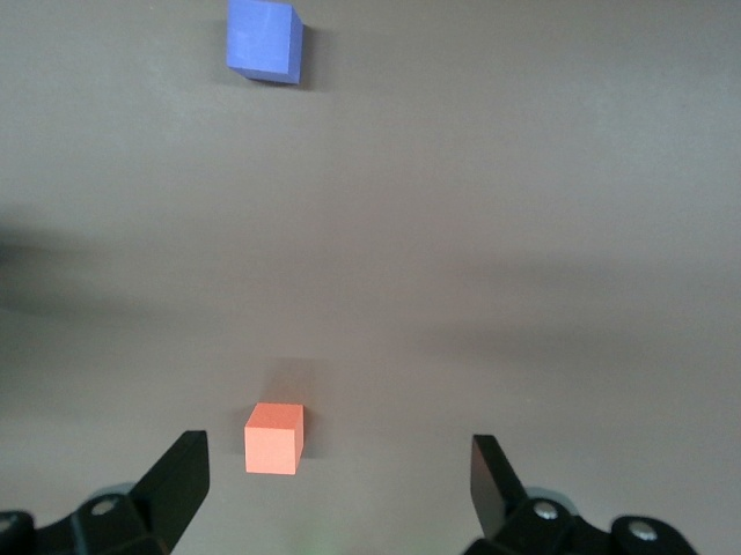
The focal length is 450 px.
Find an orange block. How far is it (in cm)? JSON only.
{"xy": [274, 437], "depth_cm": 53.1}
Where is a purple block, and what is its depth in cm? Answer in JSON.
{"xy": [265, 41], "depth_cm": 41.8}
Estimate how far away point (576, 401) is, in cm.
57.3
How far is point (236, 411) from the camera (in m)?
0.58
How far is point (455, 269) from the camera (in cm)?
53.0
